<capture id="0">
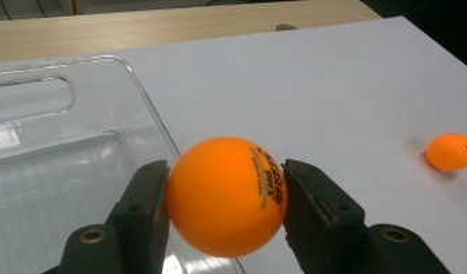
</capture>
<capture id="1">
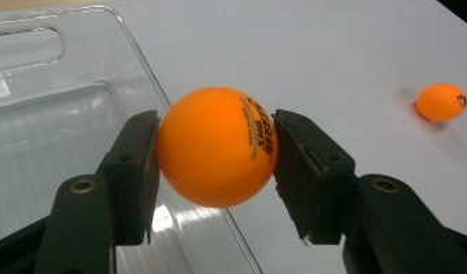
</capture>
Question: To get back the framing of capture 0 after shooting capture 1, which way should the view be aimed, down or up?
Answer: up

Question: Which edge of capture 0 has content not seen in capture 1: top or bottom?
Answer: top

